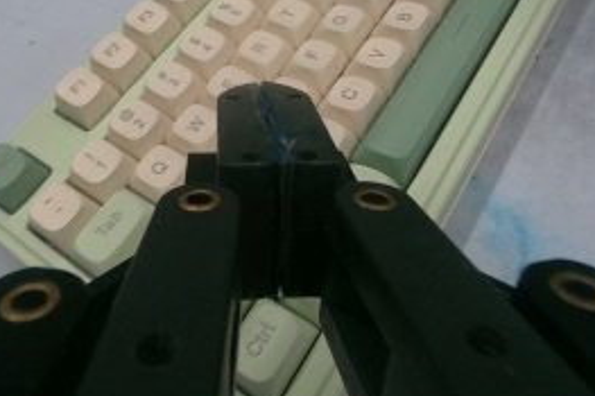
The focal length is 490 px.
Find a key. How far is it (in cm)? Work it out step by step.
Location: (252, 57)
Opposite edges: (251, 72), (274, 35)
Apparent size = sqrt((274 - 251)**2 + (72 - 35)**2) = 44 px
Real size ~ 1.6 cm
Distance = focal length * real size / apparent size = 490 * 1.6 / 44 = 17.8 cm
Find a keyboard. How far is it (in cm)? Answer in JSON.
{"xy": [478, 80], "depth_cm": 15.6}
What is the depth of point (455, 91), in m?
0.153
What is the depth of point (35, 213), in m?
0.151
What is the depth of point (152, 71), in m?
0.181
